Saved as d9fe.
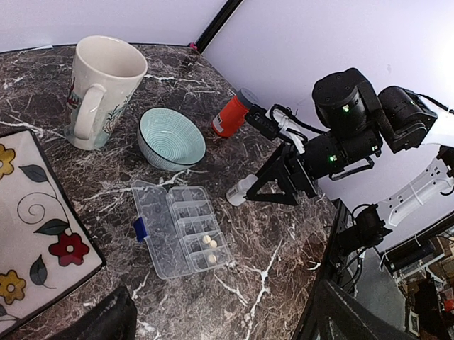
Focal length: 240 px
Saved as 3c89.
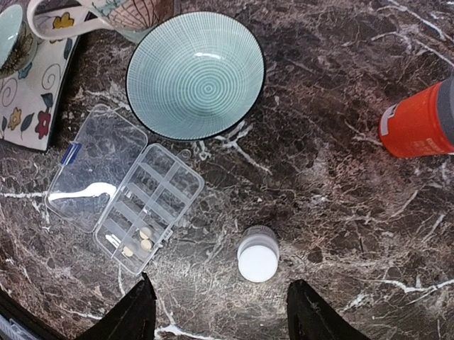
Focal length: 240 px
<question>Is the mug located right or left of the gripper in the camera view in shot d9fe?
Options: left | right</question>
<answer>left</answer>
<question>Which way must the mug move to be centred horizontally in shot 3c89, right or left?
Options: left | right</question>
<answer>right</answer>
